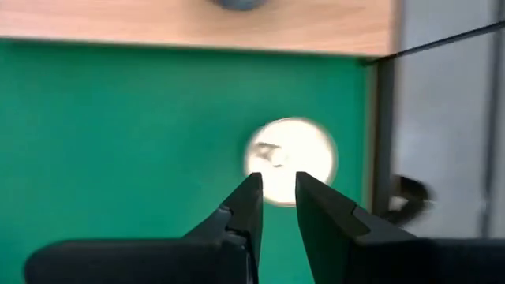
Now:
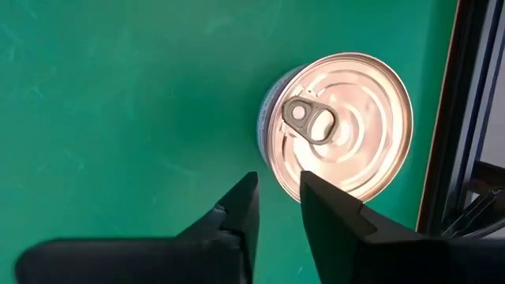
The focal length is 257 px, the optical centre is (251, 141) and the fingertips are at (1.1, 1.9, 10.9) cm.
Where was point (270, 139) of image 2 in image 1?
[248, 163]
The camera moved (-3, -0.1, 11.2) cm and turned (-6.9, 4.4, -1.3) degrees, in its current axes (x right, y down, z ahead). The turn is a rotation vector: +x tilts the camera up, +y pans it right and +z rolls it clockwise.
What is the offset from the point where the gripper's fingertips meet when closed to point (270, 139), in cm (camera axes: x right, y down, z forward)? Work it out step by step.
In image 1: (248, 163)
Lens distortion: small
Corrected for the turn = (248, 163) rotated by (6.9, -4.4, 1.3) degrees = (228, 132)
Disparity in x = 228 − 270 = -42 px
Pixels from centre = 228 − 251 = -23 px
Depth = (focal length × move right − pixels from centre × move ahead) / disparity = (257 × (-3) − (-23) × 11.2) / (-42) = (-771 − (-257.6)) / (-42) = -513.4 / (-42) = 12.2 cm
Right of the camera = (x − centre x) × depth / focal length = (270 − 251) × 12.2 / 257 = 0.9 cm
Down from the camera = (y − centre y) × depth / focal length = (139 − 141) × 12.2 / 257 = -0.1 cm
From the fingertips = (right, down, depth) − fingertips = (0.9, -0.1, 12.2) − (1.1, 1.9, 10.9) = (-0.2, -2.0, 1.3) cm
If I closed now, would that point be between the fingertips? no
